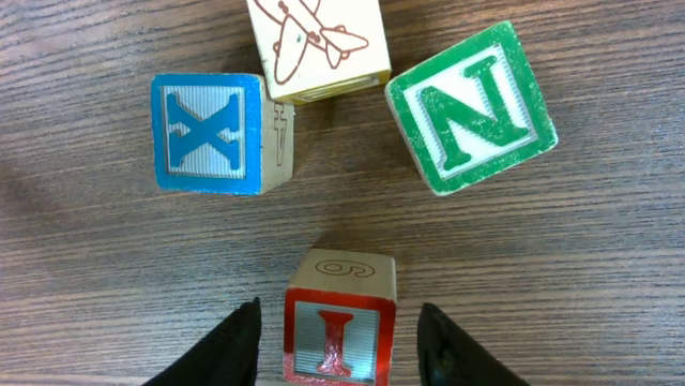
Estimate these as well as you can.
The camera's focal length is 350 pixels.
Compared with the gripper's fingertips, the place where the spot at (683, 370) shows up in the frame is lower.
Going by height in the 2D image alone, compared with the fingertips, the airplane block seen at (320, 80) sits higher.
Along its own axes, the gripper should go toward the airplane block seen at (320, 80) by 0.004 m left and 0.061 m up.
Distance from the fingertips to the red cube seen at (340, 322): 0.005 m.
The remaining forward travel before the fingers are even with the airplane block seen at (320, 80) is 0.012 m.
